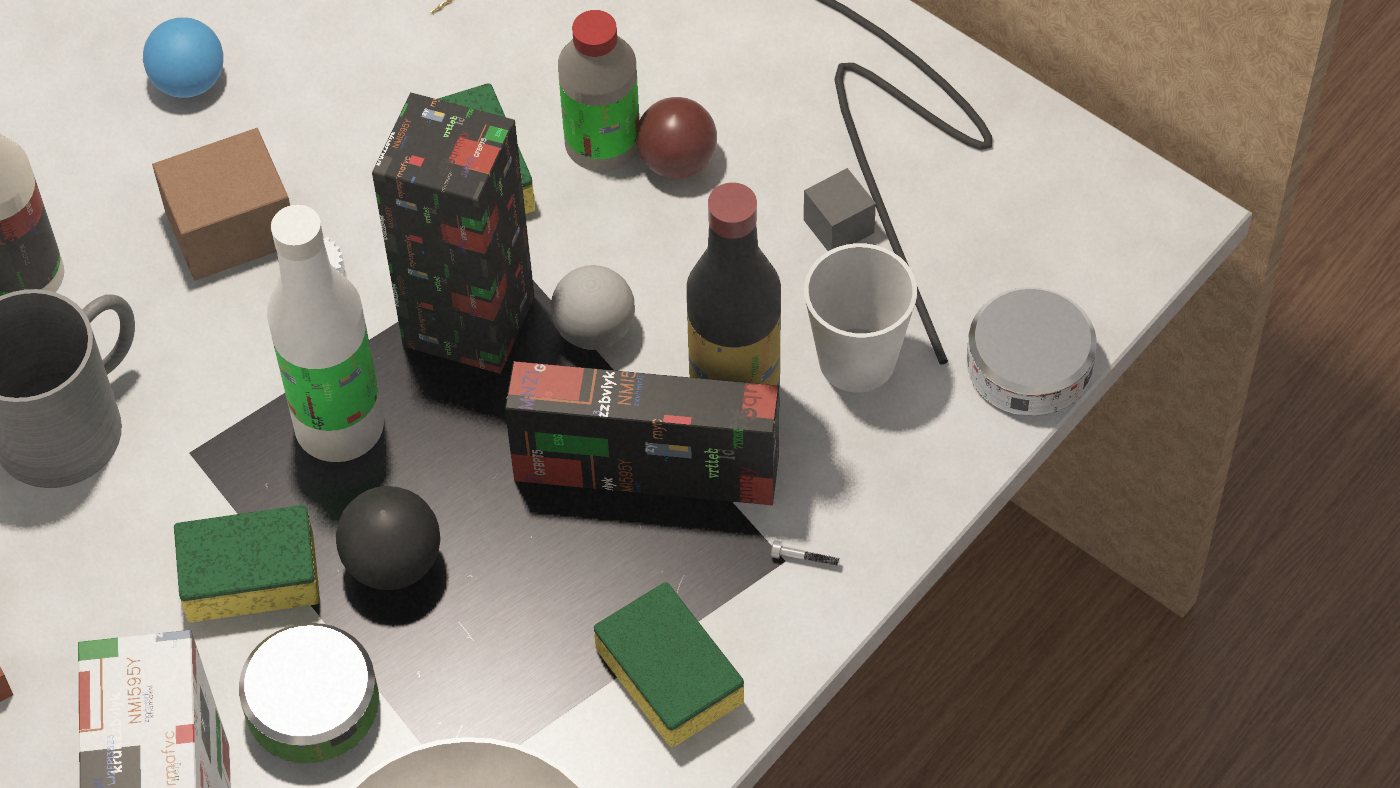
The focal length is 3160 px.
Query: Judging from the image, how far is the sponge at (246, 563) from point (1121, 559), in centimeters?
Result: 97
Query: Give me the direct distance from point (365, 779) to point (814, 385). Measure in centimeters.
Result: 42
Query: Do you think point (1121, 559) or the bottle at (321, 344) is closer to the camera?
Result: bottle at (321, 344)
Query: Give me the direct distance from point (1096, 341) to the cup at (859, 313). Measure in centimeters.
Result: 16
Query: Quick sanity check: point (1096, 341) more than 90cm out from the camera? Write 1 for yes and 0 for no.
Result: 1
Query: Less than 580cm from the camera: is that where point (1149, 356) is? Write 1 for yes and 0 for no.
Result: 1
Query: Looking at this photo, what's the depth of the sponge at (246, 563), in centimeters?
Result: 201
